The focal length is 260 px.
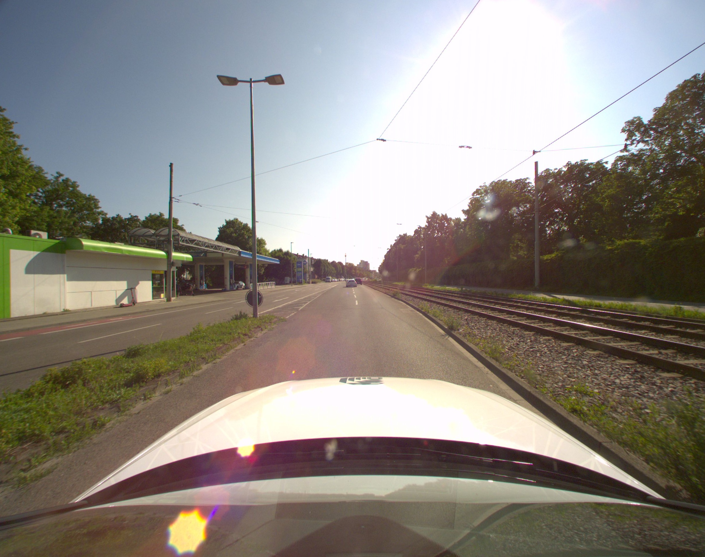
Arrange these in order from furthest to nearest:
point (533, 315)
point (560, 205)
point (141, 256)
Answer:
point (560, 205), point (141, 256), point (533, 315)

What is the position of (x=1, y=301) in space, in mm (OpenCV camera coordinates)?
(-15696, 1058, 11638)

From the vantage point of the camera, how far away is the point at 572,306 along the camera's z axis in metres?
11.5

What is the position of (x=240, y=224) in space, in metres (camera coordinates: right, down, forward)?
(-28.94, -12.89, 65.38)

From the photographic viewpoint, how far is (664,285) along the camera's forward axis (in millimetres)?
13066

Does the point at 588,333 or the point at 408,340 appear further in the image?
the point at 588,333

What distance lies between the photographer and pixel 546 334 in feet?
22.5

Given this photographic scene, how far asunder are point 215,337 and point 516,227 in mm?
35719

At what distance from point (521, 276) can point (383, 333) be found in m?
22.1

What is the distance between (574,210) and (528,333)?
30.4m

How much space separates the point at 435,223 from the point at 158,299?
4957 centimetres

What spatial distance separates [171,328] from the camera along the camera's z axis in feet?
29.3

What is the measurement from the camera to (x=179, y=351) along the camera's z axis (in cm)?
501

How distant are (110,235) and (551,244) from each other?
212 ft

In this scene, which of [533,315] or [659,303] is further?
[659,303]

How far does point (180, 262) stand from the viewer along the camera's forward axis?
2102 cm

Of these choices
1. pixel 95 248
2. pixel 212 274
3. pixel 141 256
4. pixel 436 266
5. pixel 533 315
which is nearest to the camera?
pixel 533 315

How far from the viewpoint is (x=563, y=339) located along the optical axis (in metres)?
6.32

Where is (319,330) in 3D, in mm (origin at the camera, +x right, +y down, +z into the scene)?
(-1113, 1551, 7805)

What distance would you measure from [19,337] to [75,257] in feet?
29.0

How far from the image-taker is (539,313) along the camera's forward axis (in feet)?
34.8

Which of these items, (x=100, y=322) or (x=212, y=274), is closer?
(x=100, y=322)

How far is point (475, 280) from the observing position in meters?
33.2
